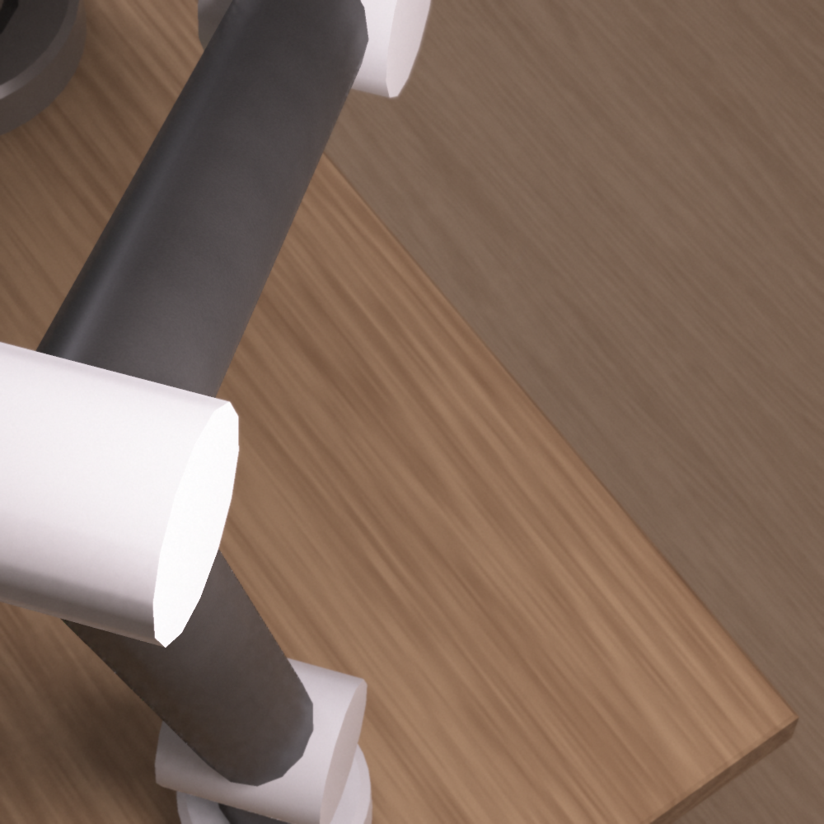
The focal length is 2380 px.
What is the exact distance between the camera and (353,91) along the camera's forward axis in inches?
77.39

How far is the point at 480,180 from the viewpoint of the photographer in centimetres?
192.3

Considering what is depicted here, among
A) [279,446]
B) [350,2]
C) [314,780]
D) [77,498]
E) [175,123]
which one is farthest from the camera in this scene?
[279,446]

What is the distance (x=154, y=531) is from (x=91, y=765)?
0.493m

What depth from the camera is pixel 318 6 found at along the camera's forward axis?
0.745 meters

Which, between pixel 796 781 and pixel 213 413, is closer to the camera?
pixel 213 413

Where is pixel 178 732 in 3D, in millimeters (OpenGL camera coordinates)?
(-79, -108, -802)

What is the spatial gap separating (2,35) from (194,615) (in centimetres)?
57.6

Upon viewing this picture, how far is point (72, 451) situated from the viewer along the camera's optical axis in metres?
0.545

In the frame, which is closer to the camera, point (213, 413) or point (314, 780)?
point (213, 413)

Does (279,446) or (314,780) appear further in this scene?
(279,446)

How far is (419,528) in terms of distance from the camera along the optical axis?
106.1cm

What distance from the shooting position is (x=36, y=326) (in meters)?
1.113

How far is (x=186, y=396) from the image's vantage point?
0.564m

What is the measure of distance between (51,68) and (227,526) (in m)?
0.251

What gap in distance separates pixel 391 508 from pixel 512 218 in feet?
2.843

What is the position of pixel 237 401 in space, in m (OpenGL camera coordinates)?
(-0.080, 0.005, -1.093)

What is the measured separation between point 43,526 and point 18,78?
2.073ft

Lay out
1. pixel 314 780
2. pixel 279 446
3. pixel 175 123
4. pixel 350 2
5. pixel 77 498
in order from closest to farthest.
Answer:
pixel 77 498 → pixel 175 123 → pixel 350 2 → pixel 314 780 → pixel 279 446

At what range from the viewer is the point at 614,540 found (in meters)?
1.057

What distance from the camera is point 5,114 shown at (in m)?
1.148

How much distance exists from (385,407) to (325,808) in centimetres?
24.6

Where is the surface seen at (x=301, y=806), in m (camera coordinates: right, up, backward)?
(-0.041, -0.147, -0.887)
